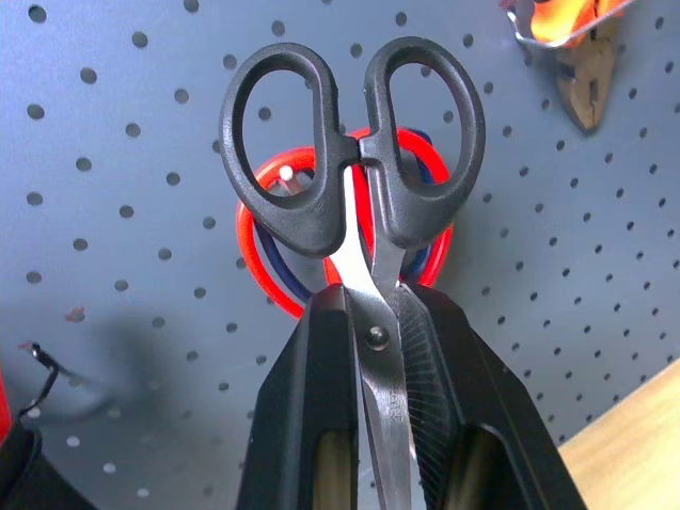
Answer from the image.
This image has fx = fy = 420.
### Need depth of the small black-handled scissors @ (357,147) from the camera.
Maybe 9.8 centimetres.

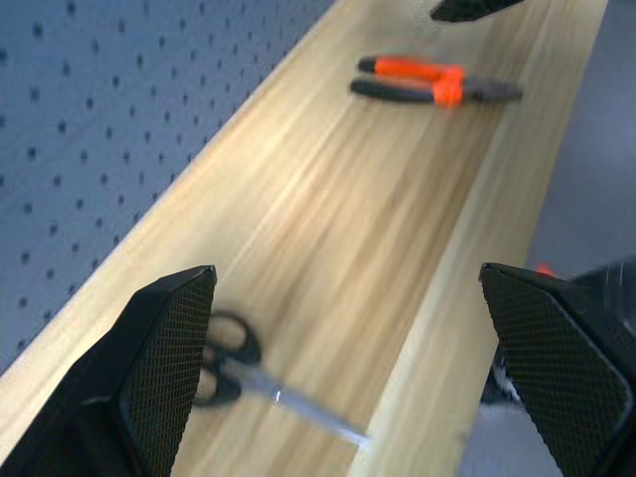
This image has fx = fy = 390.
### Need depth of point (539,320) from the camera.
Maybe 7.9 centimetres.

